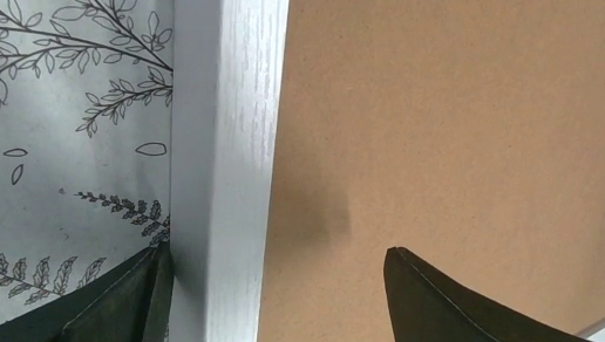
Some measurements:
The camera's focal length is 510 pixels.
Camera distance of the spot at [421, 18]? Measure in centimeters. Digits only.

16.1

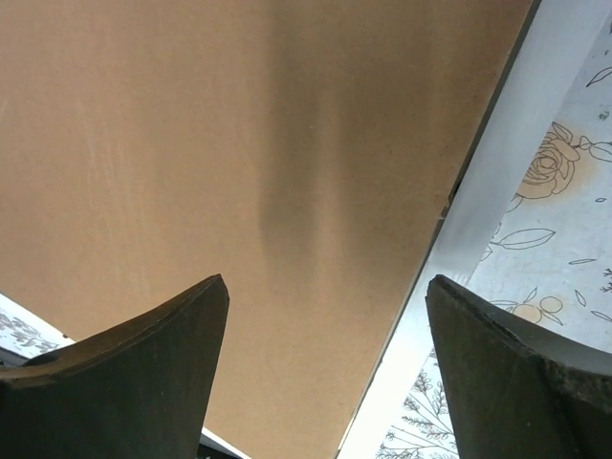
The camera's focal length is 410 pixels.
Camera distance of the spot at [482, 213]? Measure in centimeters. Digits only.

13.9

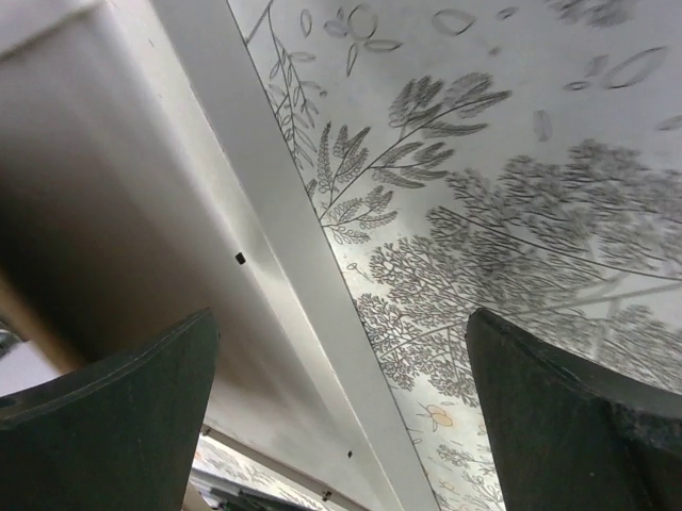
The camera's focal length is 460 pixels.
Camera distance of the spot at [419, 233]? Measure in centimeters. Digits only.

15.1

